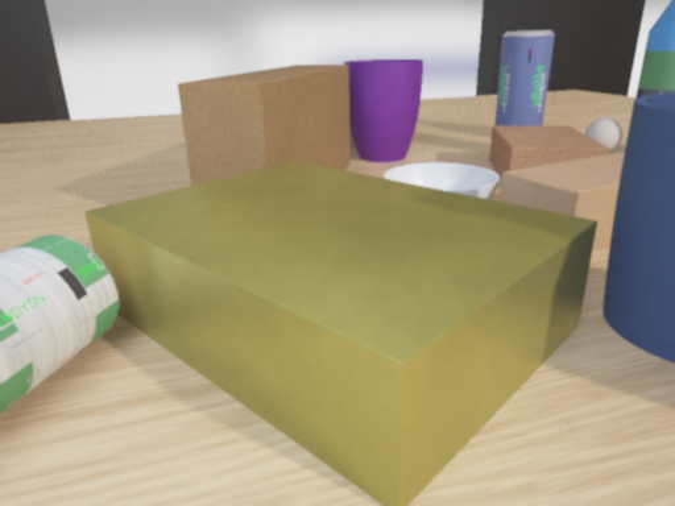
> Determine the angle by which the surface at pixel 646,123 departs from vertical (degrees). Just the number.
0
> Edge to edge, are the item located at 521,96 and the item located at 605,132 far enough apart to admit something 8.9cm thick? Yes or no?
no
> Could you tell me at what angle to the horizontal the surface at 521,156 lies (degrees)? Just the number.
89
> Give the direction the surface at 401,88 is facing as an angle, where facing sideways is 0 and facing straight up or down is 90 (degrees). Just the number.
2
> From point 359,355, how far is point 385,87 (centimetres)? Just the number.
44.3
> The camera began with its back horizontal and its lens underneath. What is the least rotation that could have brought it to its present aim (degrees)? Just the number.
67
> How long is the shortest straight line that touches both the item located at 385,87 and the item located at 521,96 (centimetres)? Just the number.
9.0
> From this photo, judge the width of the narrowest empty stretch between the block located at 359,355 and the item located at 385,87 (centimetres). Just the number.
22.3
